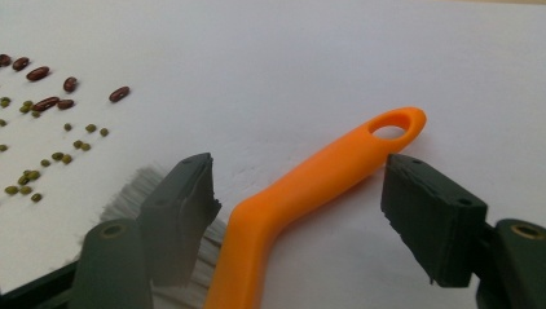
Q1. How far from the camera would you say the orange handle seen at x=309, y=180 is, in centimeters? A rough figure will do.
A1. 13 cm

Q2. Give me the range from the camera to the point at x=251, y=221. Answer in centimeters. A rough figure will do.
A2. 9 cm

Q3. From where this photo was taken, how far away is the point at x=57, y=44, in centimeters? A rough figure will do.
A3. 26 cm

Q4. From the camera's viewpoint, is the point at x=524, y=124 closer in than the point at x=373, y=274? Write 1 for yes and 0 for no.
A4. 0

